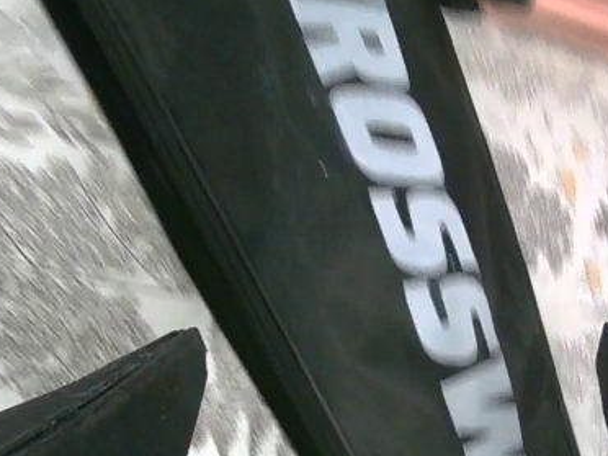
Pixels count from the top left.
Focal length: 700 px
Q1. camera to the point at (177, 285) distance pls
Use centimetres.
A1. 30.8 cm

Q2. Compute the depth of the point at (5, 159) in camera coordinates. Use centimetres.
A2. 29.3 cm

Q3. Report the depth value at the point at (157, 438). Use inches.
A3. 5.1 in

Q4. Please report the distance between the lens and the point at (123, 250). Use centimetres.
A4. 30.2 cm

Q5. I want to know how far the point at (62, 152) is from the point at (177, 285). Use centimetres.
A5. 7.0 cm

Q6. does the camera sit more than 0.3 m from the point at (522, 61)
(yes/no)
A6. yes

